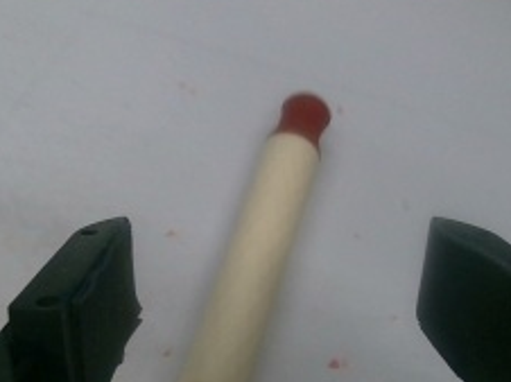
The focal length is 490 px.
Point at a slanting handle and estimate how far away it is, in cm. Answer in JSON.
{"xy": [213, 378], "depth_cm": 15.3}
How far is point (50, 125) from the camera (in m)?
0.21
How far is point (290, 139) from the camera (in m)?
0.21
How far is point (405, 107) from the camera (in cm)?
24.6
